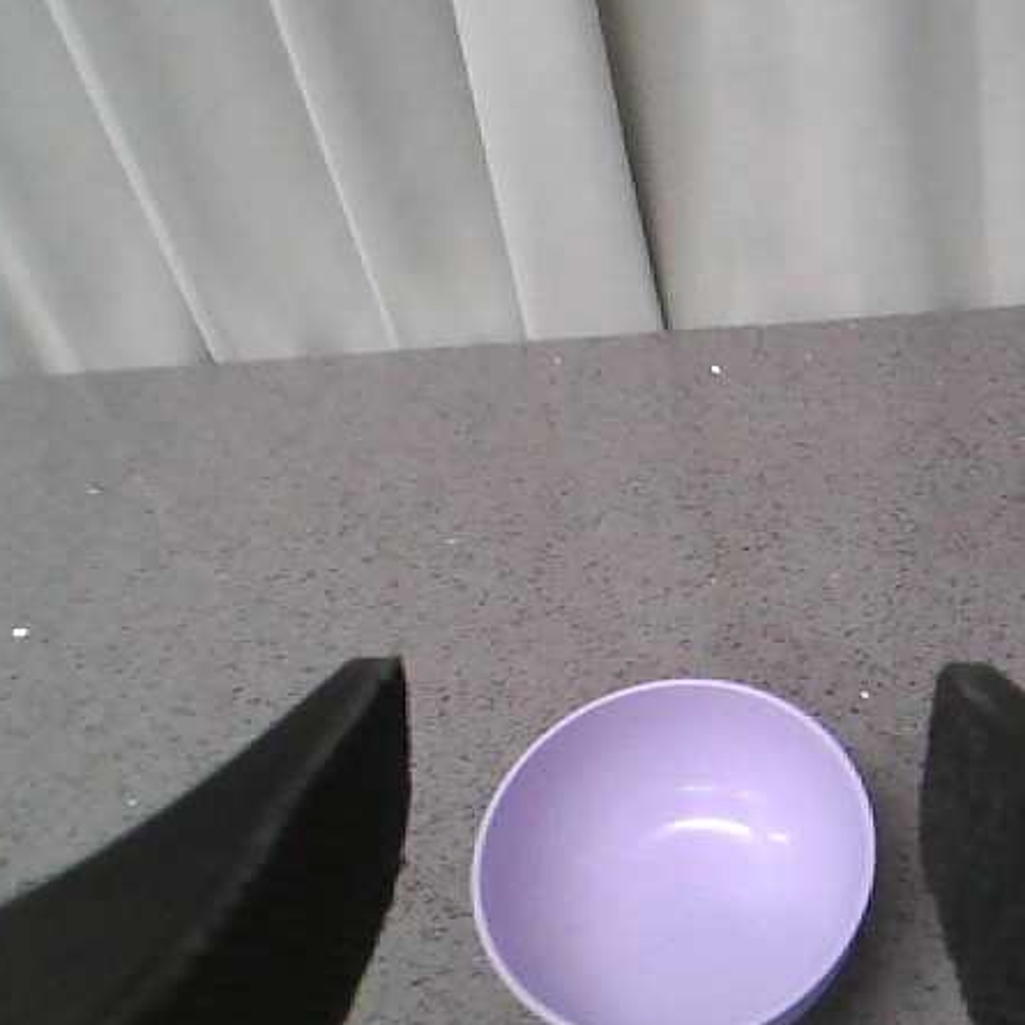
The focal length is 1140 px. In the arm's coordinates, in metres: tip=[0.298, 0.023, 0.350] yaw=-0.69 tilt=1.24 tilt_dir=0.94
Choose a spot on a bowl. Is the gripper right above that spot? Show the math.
Bowl: at (671, 876)
Where the gripper would land: below the image
Gap right in the image ≈ -0.040 m
Gap up in the image ≈ 0.149 m
Image right, in the arm's axes = (cos(yaw), sin(yaw)) = (cos(-0.69), sin(-0.69)) = (0.771, -0.637)
Image up, in the arm's axes = (-sin(yaw), cos(yaw)) = (0.637, 0.771)
Move = gap right * image right + gap up * image up = -0.040 * (0.771, -0.637) + 0.149 * (0.637, 0.771) = (0.064, 0.140) m
New position = tip + move = (0.298, 0.023) + (0.064, 0.140) = (0.362, 0.163) m
Length of the move = sqrt(0.064^2 + 0.140^2) = 0.154 m
Lined up (within 0.02 m)? 0.154 >= 0.02, so no
